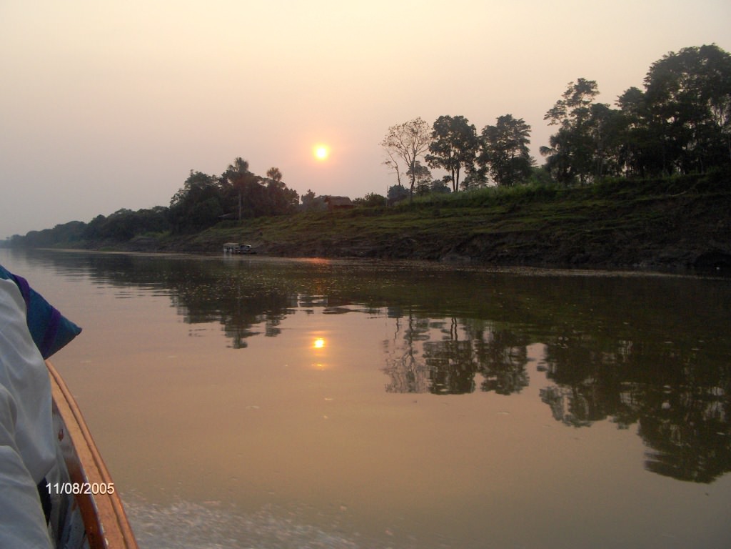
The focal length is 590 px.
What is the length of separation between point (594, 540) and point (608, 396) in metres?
2.66

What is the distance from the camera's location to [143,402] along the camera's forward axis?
4984 millimetres

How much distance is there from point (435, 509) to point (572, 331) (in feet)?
19.9

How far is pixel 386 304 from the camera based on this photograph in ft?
38.7

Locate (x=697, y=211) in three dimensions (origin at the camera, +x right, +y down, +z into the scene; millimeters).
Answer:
(16250, -3054, 28750)

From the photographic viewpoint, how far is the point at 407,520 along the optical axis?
3.09 metres

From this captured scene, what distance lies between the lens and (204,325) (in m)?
8.91

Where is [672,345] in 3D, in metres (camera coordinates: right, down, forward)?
(3.98, 0.92, 7.63)

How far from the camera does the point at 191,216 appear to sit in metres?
67.2

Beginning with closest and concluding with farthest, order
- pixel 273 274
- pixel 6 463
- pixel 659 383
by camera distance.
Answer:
pixel 6 463 < pixel 659 383 < pixel 273 274

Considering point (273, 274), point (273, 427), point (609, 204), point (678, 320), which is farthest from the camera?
point (609, 204)

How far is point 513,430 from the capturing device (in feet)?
14.6

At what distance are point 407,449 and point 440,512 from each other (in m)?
0.86

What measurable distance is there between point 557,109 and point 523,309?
37.5m

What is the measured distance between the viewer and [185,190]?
78.8 m

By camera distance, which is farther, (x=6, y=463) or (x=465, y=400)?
(x=465, y=400)

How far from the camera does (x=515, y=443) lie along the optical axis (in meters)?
4.19

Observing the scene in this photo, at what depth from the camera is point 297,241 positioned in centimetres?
4466

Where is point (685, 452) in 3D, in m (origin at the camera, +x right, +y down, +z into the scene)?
(2.21, 1.23, 4.06)

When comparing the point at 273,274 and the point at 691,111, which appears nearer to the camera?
the point at 273,274

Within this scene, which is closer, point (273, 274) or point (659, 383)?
point (659, 383)

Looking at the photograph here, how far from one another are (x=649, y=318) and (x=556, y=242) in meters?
21.7

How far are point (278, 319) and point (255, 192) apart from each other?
6093 centimetres
